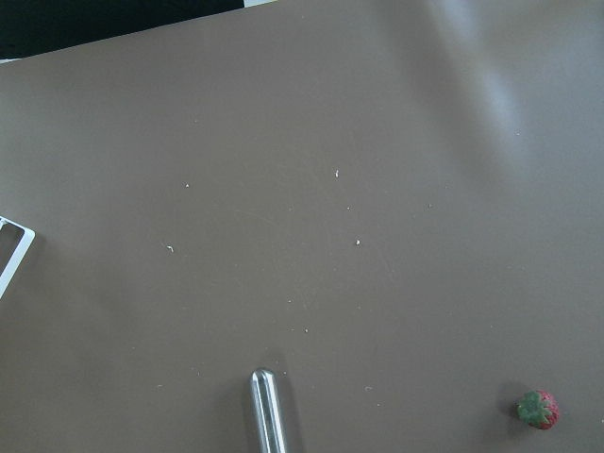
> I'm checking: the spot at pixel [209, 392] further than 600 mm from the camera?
no
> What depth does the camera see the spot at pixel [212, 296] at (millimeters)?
408 mm
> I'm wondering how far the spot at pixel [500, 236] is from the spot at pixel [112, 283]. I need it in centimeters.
37.2 cm
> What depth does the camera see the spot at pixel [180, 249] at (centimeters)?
41.6 cm
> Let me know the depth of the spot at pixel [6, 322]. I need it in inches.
15.7 in
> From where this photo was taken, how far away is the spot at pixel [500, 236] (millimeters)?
428 mm
